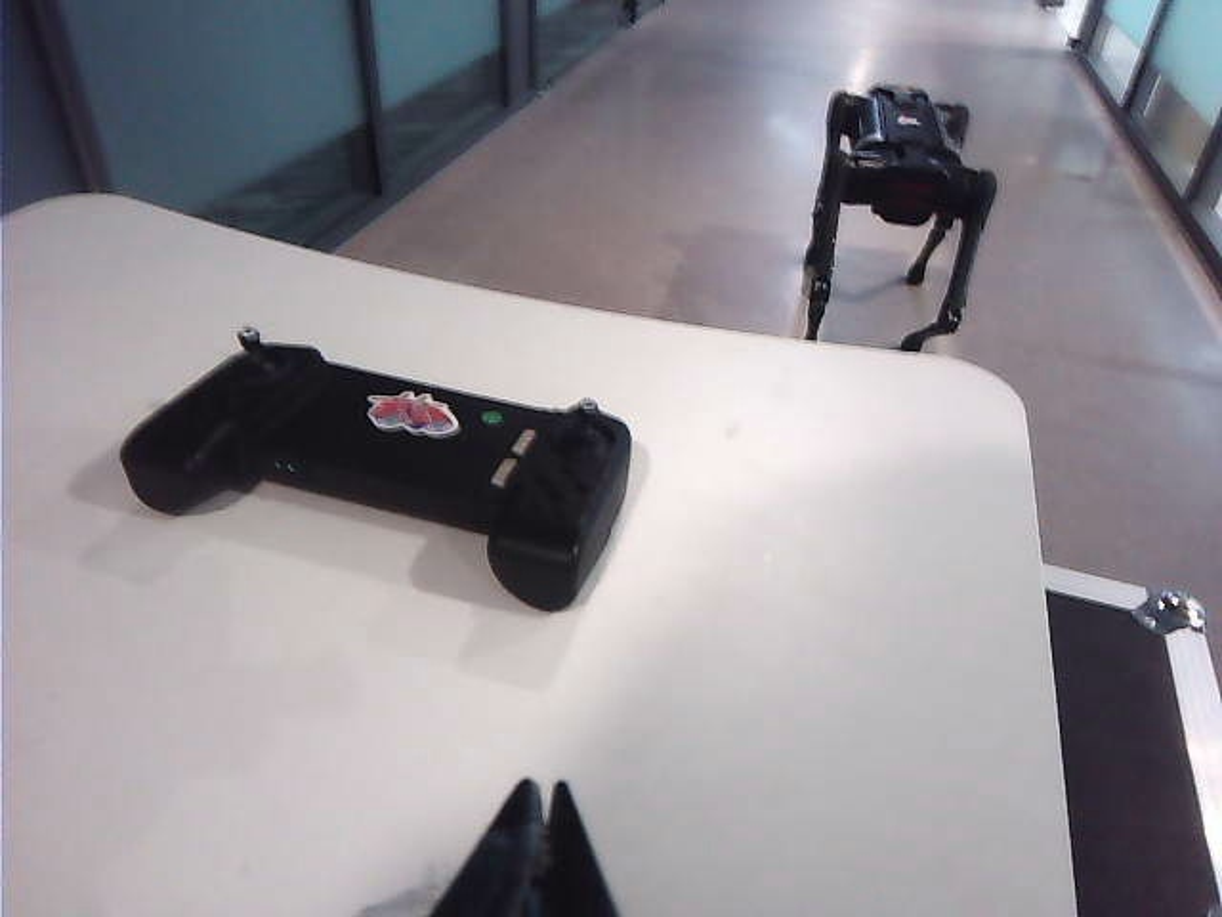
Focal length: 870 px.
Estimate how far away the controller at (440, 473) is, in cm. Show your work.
Actual size ≈ 21.5 cm
Opposite edges: (168, 403), (615, 518)
Size in pixels = √((615 − 168)² + (518 − 403)²) = 462 px
Distance = focal length × actual size ÷ size in pixels = 870 × 21.5 ÷ 462 = 40.5 cm
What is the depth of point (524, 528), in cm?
35.4
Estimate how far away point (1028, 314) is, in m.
2.110
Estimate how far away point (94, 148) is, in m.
1.438
